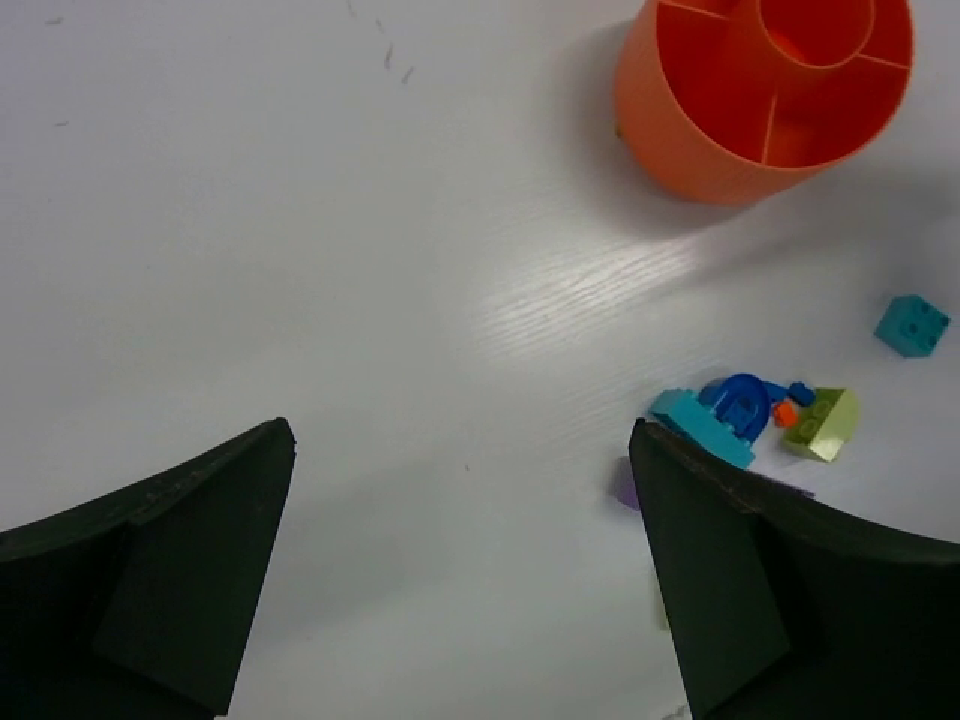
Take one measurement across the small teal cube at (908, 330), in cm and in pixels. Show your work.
True span ≈ 3.7 cm
Opposite edges: (895, 350), (928, 304)
Apparent span = sqrt((928 - 895)^2 + (350 - 304)^2) = 57 px
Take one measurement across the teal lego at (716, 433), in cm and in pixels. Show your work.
True span ≈ 6.9 cm
Opposite edges: (660, 396), (754, 458)
Apparent span = sqrt((754 - 660)^2 + (458 - 396)^2) = 113 px
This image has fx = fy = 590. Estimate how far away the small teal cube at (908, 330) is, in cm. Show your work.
Distance from the camera = focal length * true span / apparent span = 590 * 3.7 / 57 = 38.3 cm
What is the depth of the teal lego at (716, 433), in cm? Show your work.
Distance from the camera = focal length * true span / apparent span = 590 * 6.9 / 113 = 36.0 cm
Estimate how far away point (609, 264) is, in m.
0.395
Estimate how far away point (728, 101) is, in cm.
32.9
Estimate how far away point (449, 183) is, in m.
0.386
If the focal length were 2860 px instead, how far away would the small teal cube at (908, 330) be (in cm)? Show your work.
Distance from the camera = focal length * true span / apparent span = 2860 * 3.7 / 57 = 185.6 cm
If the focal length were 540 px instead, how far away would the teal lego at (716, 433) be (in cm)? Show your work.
Distance from the camera = focal length * true span / apparent span = 540 * 6.9 / 113 = 33.0 cm
